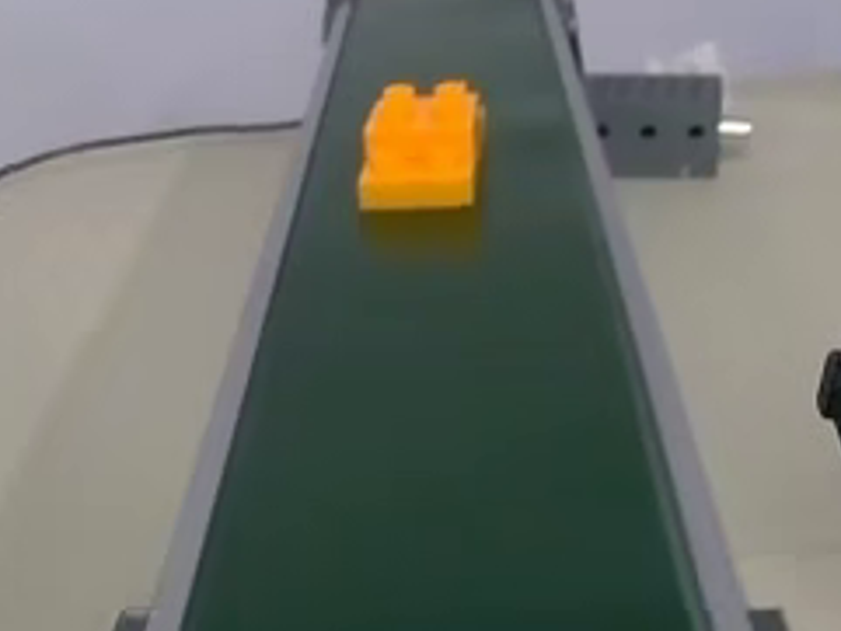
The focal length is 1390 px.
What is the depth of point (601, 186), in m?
0.361
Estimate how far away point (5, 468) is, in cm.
42.6
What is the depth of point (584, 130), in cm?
40.7
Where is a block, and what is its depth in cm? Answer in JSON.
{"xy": [420, 144], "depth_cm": 36.5}
